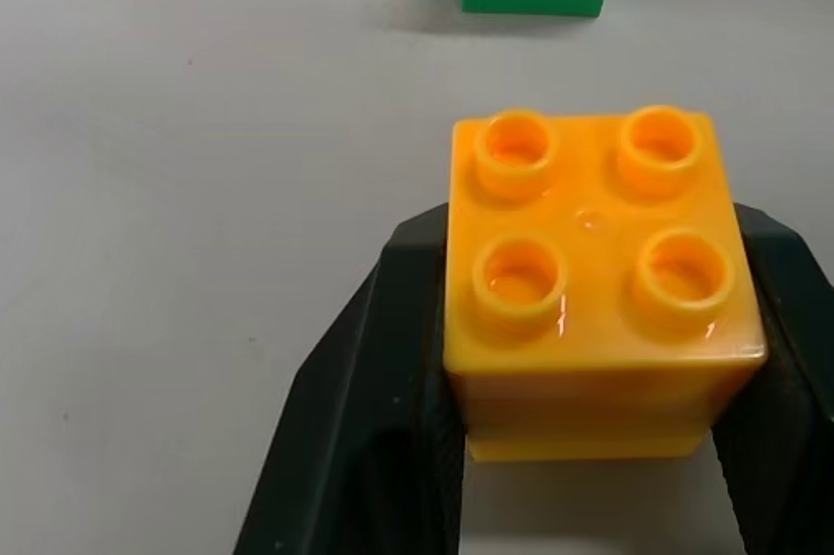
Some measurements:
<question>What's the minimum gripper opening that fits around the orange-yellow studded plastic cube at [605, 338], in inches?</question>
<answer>1.3 in</answer>
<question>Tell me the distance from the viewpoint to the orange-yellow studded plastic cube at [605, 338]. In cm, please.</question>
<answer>6.6 cm</answer>
